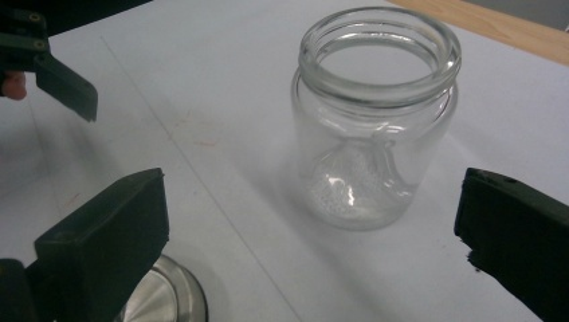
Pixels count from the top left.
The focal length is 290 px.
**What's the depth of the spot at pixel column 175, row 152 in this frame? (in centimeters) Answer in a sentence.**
The spot at pixel column 175, row 152 lies at roughly 22.8 centimetres from the camera.

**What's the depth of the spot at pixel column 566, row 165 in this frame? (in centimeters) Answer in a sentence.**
The spot at pixel column 566, row 165 lies at roughly 19.2 centimetres from the camera.

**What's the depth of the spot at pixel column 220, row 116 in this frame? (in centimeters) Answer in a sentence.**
The spot at pixel column 220, row 116 lies at roughly 25.0 centimetres from the camera.

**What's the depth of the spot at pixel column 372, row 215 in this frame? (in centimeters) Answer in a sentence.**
The spot at pixel column 372, row 215 lies at roughly 18.1 centimetres from the camera.

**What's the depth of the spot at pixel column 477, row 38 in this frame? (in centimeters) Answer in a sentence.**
The spot at pixel column 477, row 38 lies at roughly 29.2 centimetres from the camera.

